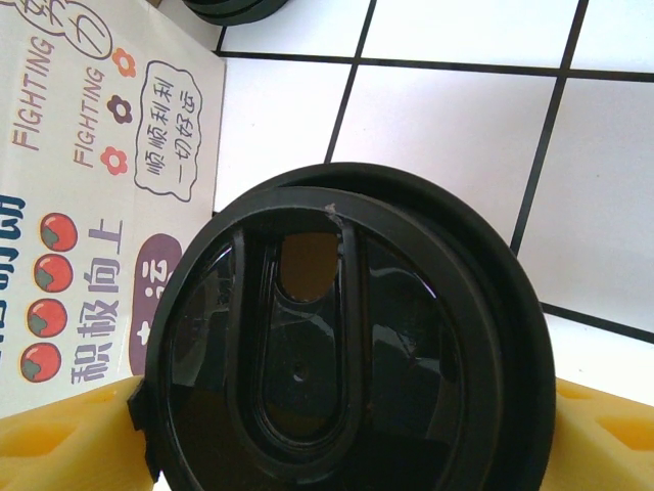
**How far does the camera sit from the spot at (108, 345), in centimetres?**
17.9

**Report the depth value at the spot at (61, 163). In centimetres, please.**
15.9

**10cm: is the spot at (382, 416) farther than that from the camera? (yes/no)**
No.

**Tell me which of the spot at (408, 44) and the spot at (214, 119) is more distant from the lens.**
spot at (214, 119)

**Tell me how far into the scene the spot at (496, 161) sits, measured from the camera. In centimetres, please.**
18.0

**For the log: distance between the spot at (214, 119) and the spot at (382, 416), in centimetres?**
22.3

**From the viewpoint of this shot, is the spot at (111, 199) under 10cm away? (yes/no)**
No.

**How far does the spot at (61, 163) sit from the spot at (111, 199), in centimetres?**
2.6

